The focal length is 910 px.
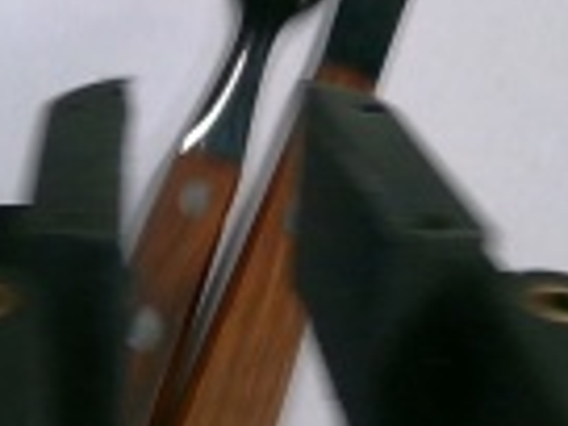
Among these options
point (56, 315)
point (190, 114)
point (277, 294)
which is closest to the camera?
point (56, 315)

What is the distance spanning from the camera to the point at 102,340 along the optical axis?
80 mm

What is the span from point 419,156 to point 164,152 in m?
0.096

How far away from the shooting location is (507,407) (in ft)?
0.233

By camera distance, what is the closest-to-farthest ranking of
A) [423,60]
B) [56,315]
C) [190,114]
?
[56,315]
[190,114]
[423,60]

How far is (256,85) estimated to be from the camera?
188mm

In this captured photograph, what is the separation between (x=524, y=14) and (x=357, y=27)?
0.145 feet

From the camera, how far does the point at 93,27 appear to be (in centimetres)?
19.0

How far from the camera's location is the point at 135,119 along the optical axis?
0.182m

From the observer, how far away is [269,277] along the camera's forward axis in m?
0.162

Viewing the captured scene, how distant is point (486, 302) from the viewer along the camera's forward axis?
3.00 inches

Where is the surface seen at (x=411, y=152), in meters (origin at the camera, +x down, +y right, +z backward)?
(-0.006, 0.012, -0.091)

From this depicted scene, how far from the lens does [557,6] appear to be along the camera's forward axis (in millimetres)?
224

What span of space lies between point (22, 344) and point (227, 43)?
0.138 metres

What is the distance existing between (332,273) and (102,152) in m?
0.026

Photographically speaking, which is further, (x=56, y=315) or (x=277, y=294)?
(x=277, y=294)

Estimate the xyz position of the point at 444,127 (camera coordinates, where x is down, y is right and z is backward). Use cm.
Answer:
(-1.8, 3.3, -19.8)

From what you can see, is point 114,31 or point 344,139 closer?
point 344,139

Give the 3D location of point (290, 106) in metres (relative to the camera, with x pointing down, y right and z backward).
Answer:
(-0.023, 0.001, -0.193)

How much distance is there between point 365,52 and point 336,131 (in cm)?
10.8

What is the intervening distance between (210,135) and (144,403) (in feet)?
0.185

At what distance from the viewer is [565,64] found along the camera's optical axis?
8.47 inches

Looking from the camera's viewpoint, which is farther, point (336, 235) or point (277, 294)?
point (277, 294)
